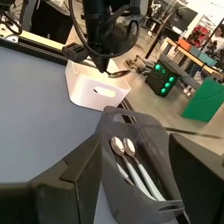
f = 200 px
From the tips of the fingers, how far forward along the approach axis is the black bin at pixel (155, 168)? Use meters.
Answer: 0.26 m
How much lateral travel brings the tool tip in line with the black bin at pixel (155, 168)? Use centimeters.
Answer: right 8 cm
